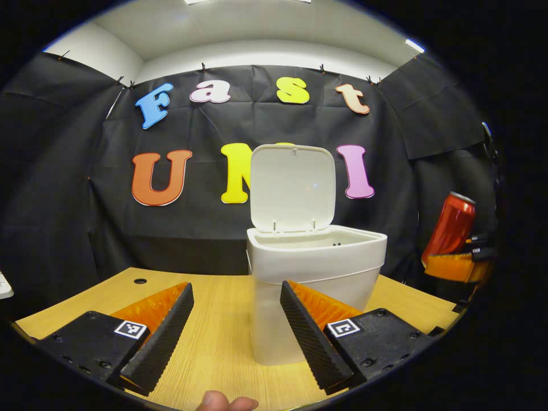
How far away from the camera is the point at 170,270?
0.641 metres

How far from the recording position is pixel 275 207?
0.359 meters

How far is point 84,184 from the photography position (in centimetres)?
46.9

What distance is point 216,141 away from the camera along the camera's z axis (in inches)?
28.69

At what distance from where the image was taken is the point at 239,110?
76.5 centimetres

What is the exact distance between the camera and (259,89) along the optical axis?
31.30 inches

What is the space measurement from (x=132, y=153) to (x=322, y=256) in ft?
2.977

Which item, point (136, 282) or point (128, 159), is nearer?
point (136, 282)

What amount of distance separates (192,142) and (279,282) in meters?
0.762

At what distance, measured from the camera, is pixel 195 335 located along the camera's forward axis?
0.263 metres

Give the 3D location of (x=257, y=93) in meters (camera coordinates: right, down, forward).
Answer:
(-0.053, -0.665, 0.792)

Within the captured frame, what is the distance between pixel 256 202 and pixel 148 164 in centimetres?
63.1

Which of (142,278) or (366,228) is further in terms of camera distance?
(366,228)

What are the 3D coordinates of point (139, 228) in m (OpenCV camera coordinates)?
(-0.563, 0.113, 0.615)

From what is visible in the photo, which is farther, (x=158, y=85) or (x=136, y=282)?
(x=158, y=85)

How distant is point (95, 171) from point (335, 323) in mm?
985

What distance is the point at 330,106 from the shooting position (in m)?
0.838
